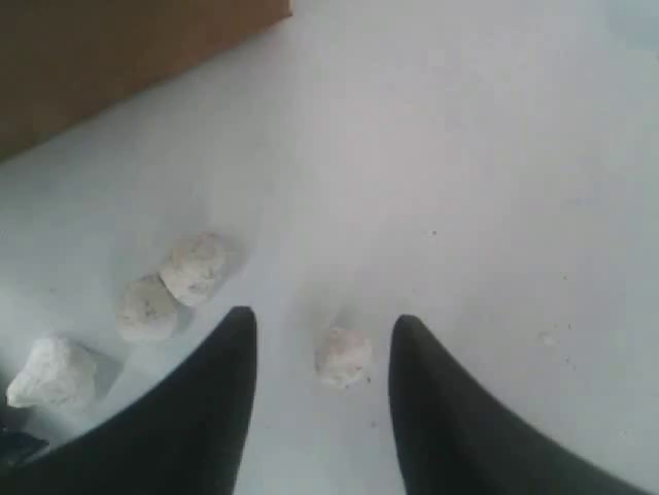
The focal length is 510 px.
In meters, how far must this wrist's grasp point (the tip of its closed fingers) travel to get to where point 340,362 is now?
0.05

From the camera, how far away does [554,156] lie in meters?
0.18

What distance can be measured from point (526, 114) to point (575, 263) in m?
0.06

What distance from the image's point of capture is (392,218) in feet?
0.58

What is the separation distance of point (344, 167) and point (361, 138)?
1.2 centimetres

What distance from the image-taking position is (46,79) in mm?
142

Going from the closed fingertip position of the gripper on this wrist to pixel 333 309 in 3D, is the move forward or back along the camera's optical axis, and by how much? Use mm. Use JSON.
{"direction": "forward", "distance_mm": 49}

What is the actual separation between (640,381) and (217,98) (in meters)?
0.17

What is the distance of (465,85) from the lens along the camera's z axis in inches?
7.30

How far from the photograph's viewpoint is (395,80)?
0.18 m

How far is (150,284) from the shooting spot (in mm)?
161

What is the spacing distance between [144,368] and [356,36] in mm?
134

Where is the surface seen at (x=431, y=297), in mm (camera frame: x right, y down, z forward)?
(35, 25, 173)

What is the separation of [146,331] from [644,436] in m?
0.17

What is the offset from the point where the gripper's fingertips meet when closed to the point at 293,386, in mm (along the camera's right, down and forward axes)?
(-11, 21, 45)

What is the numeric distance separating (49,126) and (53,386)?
3.18 inches

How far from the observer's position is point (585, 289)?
0.18 meters

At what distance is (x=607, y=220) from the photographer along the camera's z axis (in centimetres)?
18.3

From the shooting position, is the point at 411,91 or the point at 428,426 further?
the point at 411,91

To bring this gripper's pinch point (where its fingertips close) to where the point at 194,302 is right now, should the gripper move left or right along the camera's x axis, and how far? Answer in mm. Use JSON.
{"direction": "left", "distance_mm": 43}

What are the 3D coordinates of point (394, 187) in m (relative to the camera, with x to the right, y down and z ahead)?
(0.023, -0.013, 0.178)

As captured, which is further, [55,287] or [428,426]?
[55,287]

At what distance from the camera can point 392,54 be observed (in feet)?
0.60

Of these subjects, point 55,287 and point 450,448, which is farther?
point 55,287

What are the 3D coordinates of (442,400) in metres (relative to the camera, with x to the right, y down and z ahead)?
(0.019, 0.029, 0.083)
